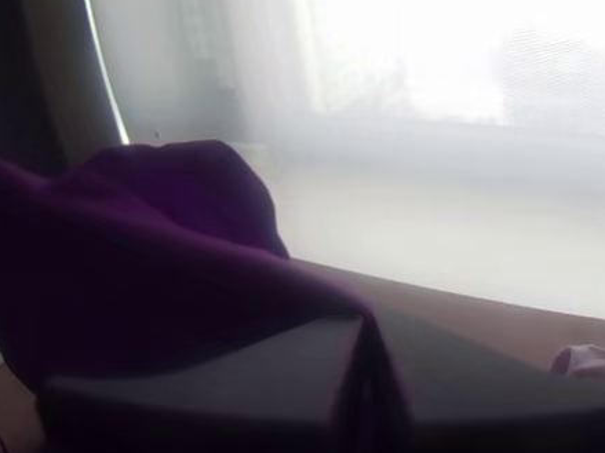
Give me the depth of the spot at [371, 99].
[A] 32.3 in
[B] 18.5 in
[A] 32.3 in
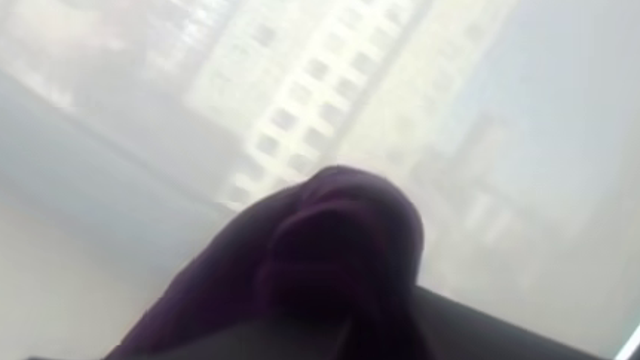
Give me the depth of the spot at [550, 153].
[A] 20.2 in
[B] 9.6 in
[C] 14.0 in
[A] 20.2 in
